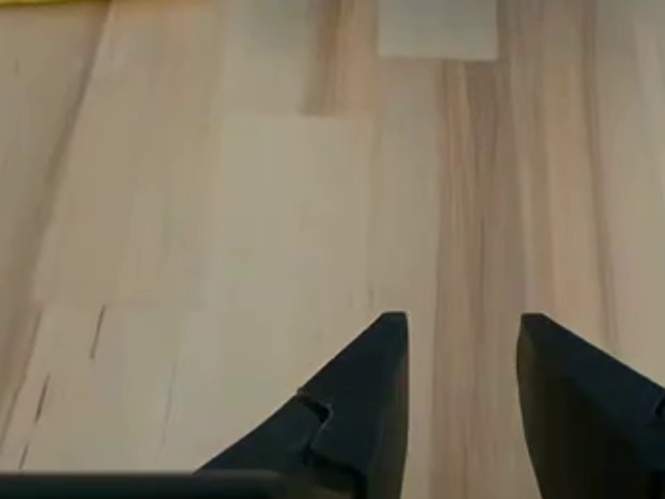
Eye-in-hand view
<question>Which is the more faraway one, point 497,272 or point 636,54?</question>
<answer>point 636,54</answer>
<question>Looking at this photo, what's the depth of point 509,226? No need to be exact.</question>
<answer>19 centimeters</answer>
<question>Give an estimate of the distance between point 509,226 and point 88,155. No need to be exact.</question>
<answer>13 centimeters</answer>
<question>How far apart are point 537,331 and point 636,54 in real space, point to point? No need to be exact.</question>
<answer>16 centimeters</answer>
